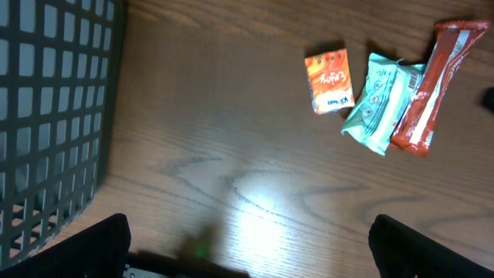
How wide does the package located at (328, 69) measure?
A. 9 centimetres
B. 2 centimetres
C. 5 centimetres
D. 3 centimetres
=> C.
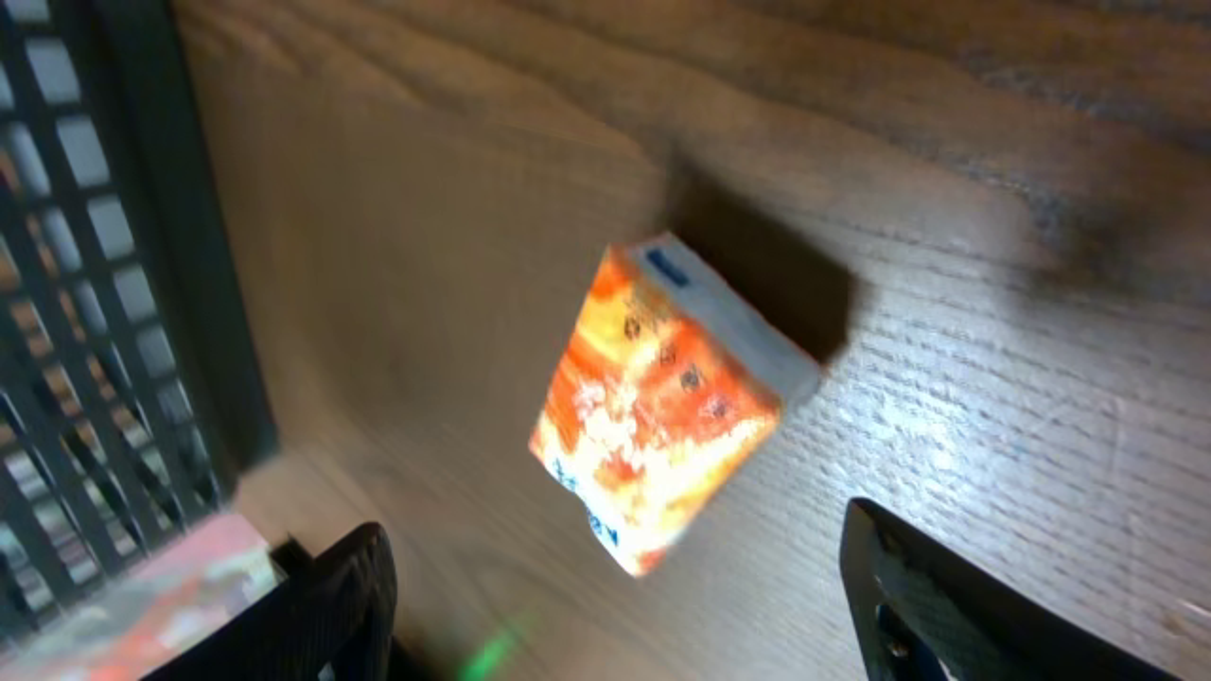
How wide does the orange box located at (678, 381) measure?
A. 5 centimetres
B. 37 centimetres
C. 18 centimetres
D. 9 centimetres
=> A.
